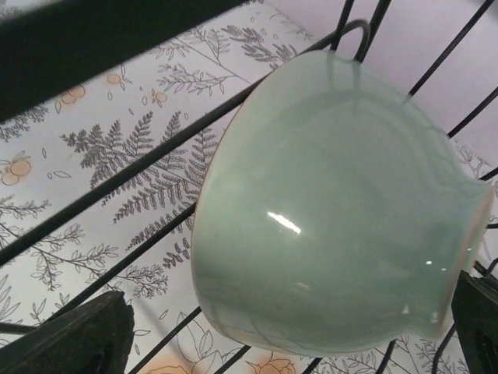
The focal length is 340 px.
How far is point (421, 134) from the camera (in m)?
0.104
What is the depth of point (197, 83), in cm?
23.6
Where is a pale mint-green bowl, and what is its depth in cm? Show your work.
Position in the image: (334, 211)
Opposite edges: (210, 166), (461, 269)
Span in the image = √((461 − 210)² + (269 − 166)²) = 271 px
Actual span ≈ 7.4 cm
Depth = focal length × actual span / span in the image = 340 × 7.4 / 271 = 9.3 cm
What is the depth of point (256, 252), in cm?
8.8
